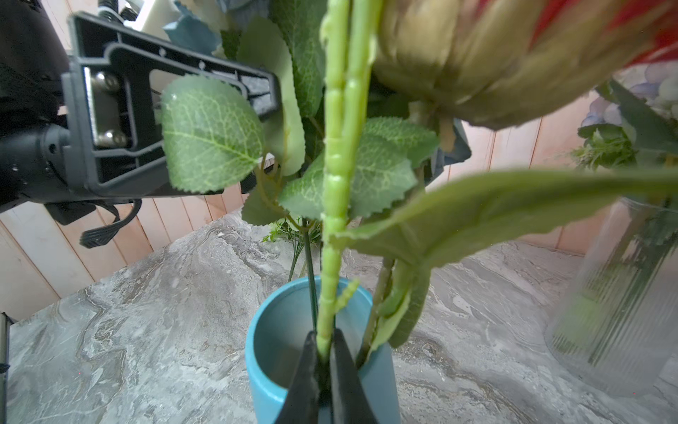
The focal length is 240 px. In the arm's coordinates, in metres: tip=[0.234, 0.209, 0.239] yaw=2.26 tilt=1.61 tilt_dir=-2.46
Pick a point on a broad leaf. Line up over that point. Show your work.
Broad leaf: at (213, 133)
Spot straight below the gripper: (319, 342)
Offset right in the picture ~ -0.025 m
Offset up in the picture ~ 0.017 m
Picture right, in the arm's axes = (cos(yaw), sin(yaw)) = (cos(2.26), sin(2.26)) = (-0.636, 0.772)
Picture up, in the arm's axes = (-sin(yaw), cos(yaw)) = (-0.772, -0.636)
Move = offset right * picture right + offset up * picture up = -0.025 * (-0.636, 0.772) + 0.017 * (-0.772, -0.636) = (0.003, -0.030) m
Target = tip + move = (0.234, 0.209) + (0.003, -0.030) = (0.237, 0.179) m
Length of the move = sqrt(0.003**2 + (-0.030)**2) = 0.030 m
Lined up already (within 0.02 m)? 0.030 >= 0.02, so no
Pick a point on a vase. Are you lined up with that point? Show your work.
Vase: at (281, 324)
Spot straight below the gripper: (319, 342)
Offset right in the picture ~ -0.026 m
Offset up in the picture ~ 0.034 m
Picture right, in the arm's axes = (cos(yaw), sin(yaw)) = (cos(2.26), sin(2.26)) = (-0.636, 0.772)
Picture up, in the arm's axes = (-sin(yaw), cos(yaw)) = (-0.772, -0.636)
Move = offset right * picture right + offset up * picture up = -0.026 * (-0.636, 0.772) + 0.034 * (-0.772, -0.636) = (-0.010, -0.042) m
Target = tip + move = (0.234, 0.209) + (-0.010, -0.042) = (0.224, 0.167) m
Length of the move = sqrt((-0.010)**2 + (-0.042)**2) = 0.043 m
Lined up (within 0.02 m)? 0.043 >= 0.02, so no
